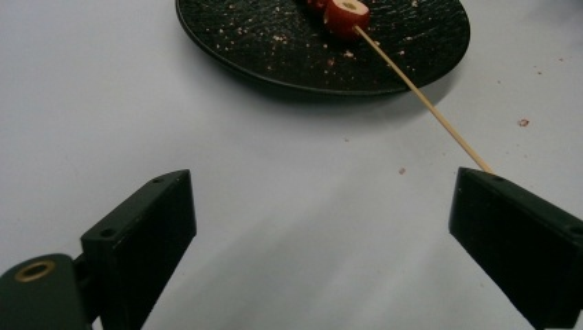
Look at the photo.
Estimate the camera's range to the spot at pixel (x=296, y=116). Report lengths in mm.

179 millimetres

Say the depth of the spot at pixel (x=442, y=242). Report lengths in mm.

141 millimetres

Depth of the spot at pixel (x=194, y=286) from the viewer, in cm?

12.3 centimetres

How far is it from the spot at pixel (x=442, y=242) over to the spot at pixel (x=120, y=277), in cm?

13.4 centimetres

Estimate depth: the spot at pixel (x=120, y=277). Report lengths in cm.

6.0 centimetres

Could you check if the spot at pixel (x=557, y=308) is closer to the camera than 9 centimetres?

Yes

